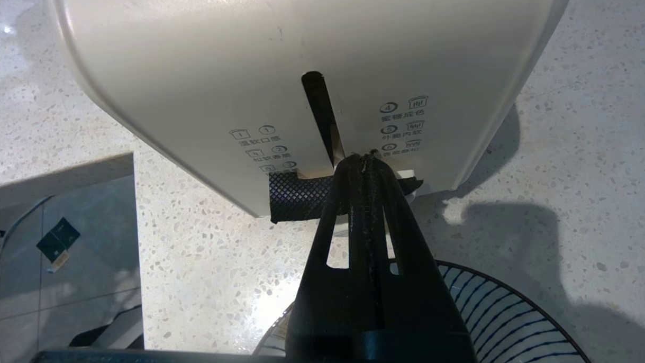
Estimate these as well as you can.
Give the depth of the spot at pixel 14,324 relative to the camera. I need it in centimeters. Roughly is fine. Around 105 cm.
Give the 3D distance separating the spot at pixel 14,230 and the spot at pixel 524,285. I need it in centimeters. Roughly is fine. Around 148 cm.
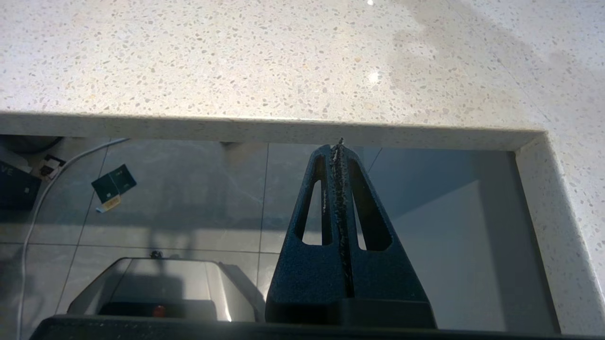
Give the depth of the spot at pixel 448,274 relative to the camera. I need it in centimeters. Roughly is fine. Around 43 cm.
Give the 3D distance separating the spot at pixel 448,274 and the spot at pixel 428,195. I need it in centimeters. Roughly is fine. Around 13 cm.
